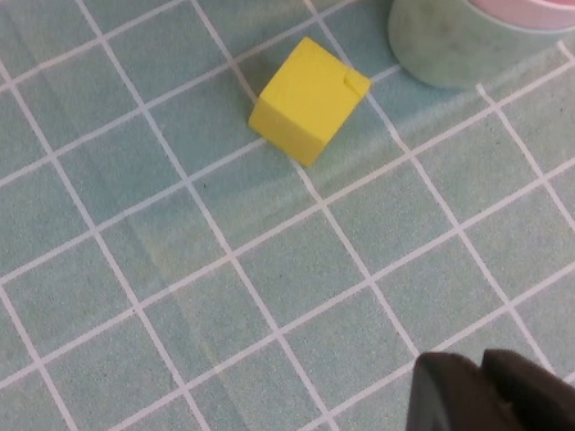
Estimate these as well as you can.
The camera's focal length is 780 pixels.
Test: the yellow cube width greater than 1.9cm? Format: JSON
Answer:
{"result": true}
Let me know the depth of the pale green cup. (Unit: centimetres) Format: JSON
Answer:
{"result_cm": 30.3}
Give me the depth of the yellow cube. (Unit: centimetres) Format: JSON
Answer:
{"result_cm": 32.6}
